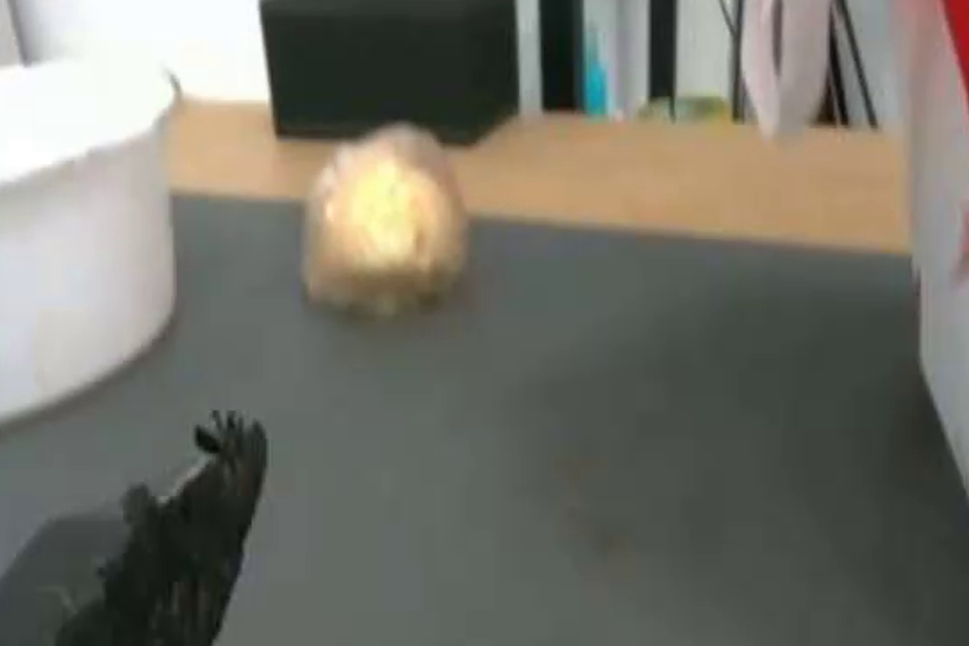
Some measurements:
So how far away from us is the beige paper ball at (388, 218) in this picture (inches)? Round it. approx. 18 in
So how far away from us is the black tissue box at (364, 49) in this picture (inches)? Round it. approx. 30 in
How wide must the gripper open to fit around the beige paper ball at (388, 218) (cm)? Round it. approx. 9 cm
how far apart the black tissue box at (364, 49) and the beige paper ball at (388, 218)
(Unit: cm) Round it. approx. 34 cm
